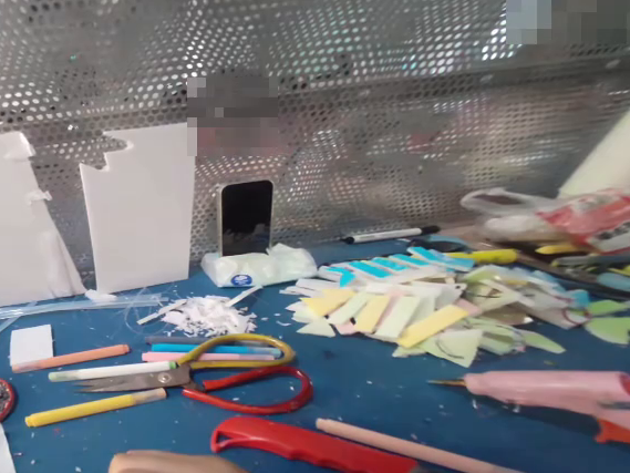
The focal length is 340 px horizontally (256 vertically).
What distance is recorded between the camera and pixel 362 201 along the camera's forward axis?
0.744m

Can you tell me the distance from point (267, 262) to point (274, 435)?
29.9 centimetres

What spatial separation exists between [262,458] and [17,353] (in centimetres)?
25.5

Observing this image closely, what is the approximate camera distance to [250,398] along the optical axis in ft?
0.965

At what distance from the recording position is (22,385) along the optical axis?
0.724 ft

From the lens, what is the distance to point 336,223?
0.691 metres

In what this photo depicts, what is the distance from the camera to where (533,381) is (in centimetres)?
35.1

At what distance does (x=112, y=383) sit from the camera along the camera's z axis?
257mm

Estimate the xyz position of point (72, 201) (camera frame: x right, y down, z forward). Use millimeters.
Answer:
(-270, -77, 385)

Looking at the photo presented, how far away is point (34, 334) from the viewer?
289 mm

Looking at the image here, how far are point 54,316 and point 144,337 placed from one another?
0.402 ft

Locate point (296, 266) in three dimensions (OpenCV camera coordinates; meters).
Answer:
(-0.015, 0.049, 0.523)

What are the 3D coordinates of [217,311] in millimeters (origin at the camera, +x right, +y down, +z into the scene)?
(-87, 107, 401)

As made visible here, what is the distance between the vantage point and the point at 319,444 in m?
0.255

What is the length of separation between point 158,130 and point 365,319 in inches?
13.46

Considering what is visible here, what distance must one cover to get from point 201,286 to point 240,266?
0.198 feet

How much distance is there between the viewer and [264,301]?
1.506ft
